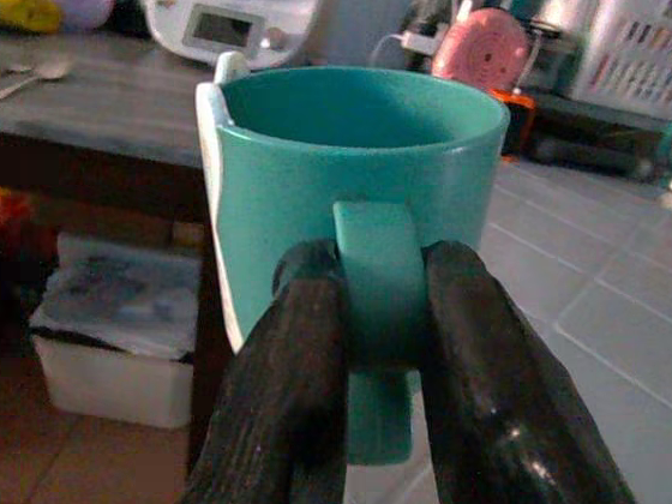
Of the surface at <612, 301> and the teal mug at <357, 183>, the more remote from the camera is the surface at <612, 301>.
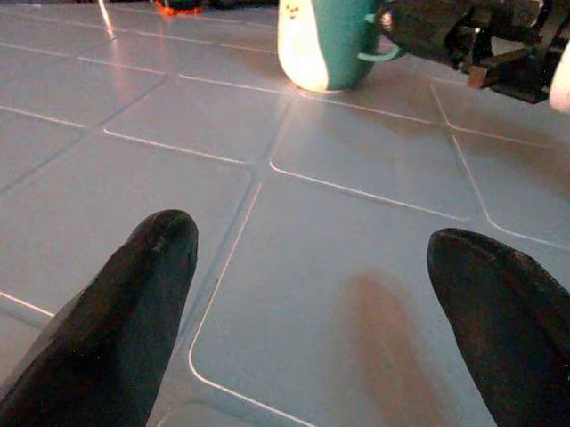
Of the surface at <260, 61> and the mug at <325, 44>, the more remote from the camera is the surface at <260, 61>.
